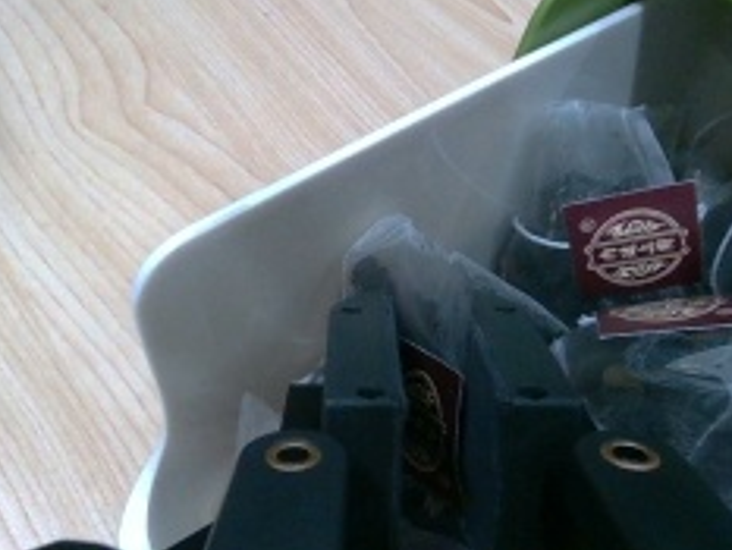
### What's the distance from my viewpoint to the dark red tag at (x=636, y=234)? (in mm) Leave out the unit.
110

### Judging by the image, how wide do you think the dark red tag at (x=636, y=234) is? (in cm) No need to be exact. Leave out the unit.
2

